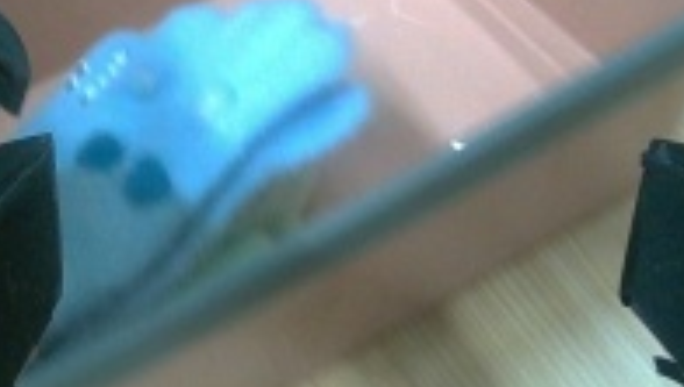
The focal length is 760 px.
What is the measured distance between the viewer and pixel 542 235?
239mm

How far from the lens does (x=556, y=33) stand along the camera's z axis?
290 millimetres

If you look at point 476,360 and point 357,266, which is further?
point 476,360

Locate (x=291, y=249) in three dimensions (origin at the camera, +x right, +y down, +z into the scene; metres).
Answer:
(-0.011, 0.012, 0.159)

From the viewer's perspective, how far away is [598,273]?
9.44 inches

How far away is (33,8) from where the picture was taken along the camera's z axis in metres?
0.290

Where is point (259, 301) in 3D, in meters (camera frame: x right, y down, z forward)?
(-0.018, 0.023, 0.163)

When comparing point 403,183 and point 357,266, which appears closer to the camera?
point 403,183

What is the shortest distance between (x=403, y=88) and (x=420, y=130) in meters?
0.021

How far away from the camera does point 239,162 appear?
190 millimetres

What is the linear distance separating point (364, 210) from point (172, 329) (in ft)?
0.154

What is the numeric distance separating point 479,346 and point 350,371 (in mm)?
39

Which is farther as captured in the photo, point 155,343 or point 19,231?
point 155,343

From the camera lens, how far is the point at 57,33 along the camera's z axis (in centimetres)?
30.1

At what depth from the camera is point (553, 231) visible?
242mm

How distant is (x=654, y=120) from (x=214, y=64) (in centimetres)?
12.1

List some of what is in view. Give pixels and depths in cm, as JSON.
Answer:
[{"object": "light blue cloth", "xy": [218, 106], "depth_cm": 19.9}, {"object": "pink bin", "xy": [577, 106], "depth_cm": 17.2}]

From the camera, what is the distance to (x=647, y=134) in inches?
8.54
